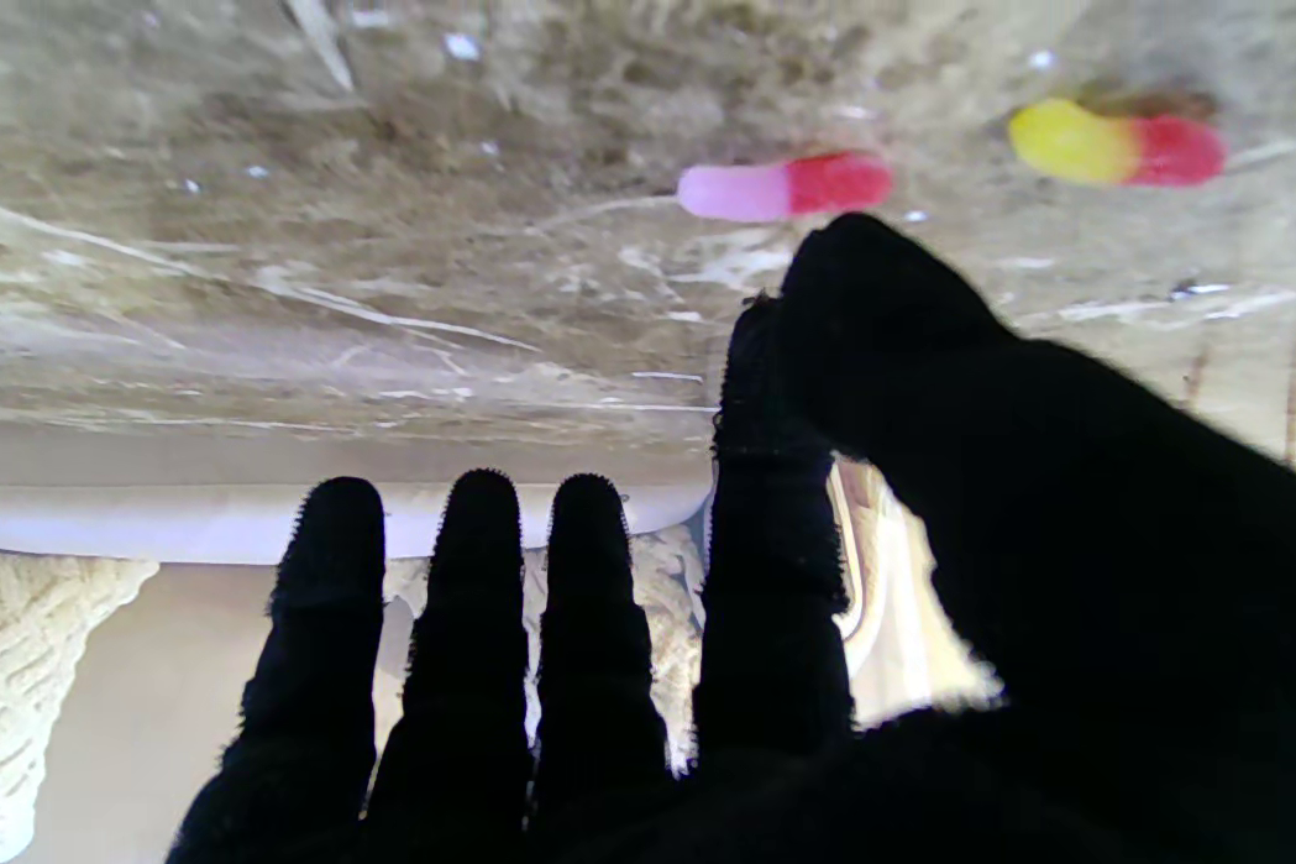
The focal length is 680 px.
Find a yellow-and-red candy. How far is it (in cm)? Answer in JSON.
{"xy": [1090, 150], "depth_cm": 9.1}
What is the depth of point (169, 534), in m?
0.43
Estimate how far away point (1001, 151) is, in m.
0.10
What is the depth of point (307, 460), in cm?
44.4
